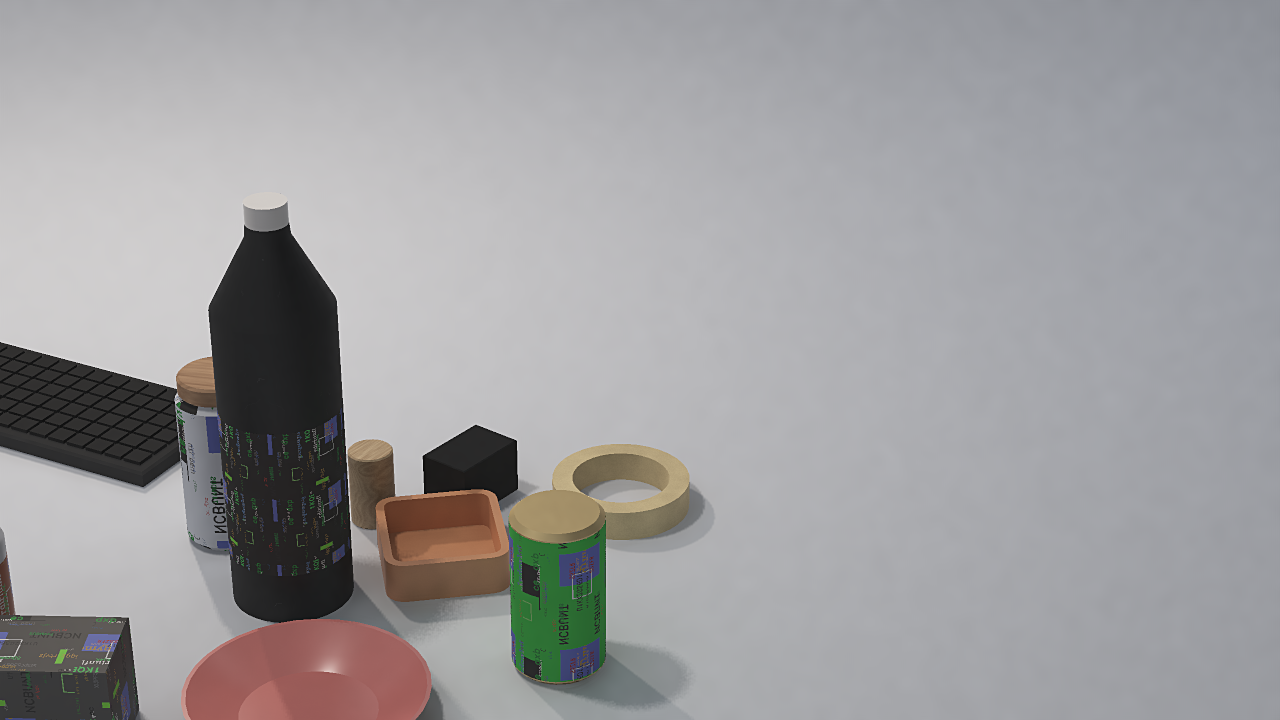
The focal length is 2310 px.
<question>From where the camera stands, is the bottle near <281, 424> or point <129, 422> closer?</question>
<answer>the bottle near <281, 424></answer>
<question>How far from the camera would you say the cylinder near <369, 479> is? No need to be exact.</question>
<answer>1.8 m</answer>
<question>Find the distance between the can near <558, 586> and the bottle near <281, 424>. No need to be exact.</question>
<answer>0.2 m</answer>
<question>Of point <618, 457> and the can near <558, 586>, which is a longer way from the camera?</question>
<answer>point <618, 457></answer>
